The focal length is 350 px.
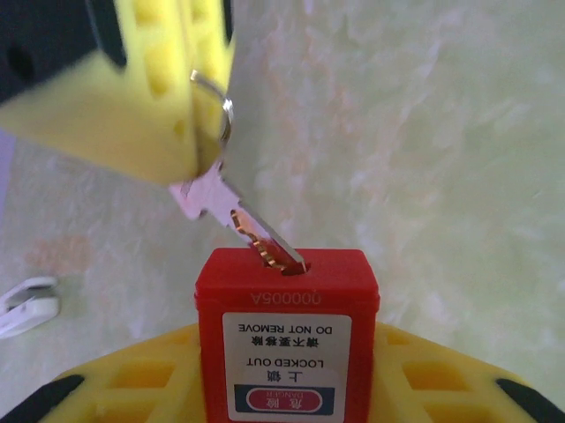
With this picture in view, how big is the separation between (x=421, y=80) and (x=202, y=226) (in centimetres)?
17.4

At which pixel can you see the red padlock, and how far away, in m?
(286,294), 0.070 m

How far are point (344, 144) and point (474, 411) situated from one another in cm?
16.8

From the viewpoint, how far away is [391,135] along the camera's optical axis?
193mm

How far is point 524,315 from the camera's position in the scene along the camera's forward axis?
0.148 meters

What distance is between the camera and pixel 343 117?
0.210 metres

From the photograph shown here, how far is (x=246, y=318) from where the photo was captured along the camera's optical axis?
71 millimetres

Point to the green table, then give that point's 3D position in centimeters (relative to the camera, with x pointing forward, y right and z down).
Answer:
(441, 133), at (17.8, 8.2, -4.0)

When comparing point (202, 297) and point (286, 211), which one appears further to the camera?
point (286, 211)

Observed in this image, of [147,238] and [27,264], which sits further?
[27,264]

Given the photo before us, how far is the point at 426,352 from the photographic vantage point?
0.071 metres

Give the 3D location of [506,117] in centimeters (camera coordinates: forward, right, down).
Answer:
(16.4, 10.7, -4.5)

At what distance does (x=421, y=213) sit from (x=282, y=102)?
119mm

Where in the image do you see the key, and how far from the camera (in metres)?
(252,231), 0.079 metres

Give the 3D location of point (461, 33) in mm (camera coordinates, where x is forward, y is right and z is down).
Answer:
(181, 94, -94)

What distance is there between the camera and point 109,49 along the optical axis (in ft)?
0.183

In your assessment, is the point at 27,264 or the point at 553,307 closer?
the point at 553,307

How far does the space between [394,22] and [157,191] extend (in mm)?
215

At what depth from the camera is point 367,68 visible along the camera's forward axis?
8.14 inches

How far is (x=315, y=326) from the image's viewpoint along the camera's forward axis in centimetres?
7.1
